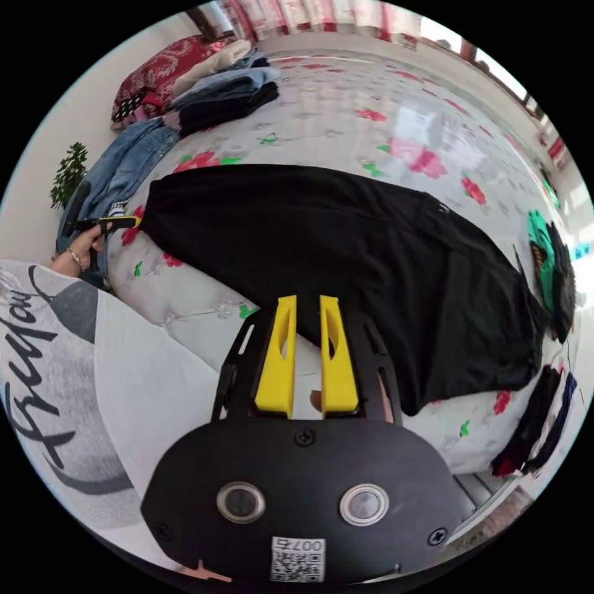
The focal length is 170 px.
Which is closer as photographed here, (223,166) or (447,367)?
(447,367)

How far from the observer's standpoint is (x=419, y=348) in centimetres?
20.7

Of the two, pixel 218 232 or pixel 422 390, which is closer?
pixel 422 390

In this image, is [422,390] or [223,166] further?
[223,166]

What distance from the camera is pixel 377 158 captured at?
24.8 cm

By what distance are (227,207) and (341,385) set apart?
1.072 feet

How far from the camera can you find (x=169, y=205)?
0.285 metres

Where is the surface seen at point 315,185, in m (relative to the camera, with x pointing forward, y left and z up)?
(0.248, -0.028, 0.196)

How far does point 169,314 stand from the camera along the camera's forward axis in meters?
0.265

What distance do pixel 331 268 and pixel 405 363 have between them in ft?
0.555

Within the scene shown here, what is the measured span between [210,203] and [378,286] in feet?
1.087

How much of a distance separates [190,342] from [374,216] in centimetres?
35.3

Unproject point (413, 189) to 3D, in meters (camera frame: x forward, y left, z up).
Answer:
(0.219, -0.193, 0.195)

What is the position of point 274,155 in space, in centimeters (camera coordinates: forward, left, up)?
(27.5, 5.0, 30.2)

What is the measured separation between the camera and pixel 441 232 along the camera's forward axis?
19.7 cm

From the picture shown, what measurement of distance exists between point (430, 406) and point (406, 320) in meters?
0.154

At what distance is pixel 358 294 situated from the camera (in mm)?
227

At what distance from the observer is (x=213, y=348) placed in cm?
24.8

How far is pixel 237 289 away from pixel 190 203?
228mm

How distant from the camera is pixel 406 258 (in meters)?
0.216

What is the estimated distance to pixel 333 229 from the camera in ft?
0.780
